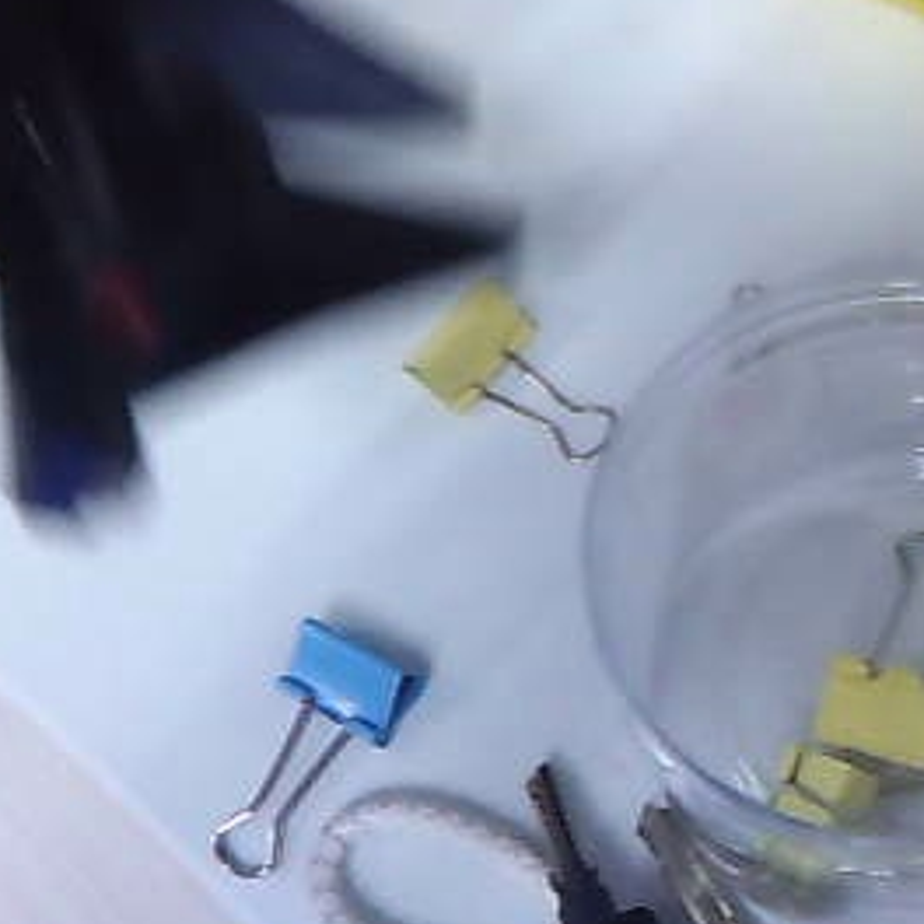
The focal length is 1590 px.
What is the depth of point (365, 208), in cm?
26.8
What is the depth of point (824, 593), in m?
0.308
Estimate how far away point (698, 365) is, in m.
0.340
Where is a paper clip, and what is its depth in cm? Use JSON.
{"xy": [341, 680], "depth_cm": 31.0}
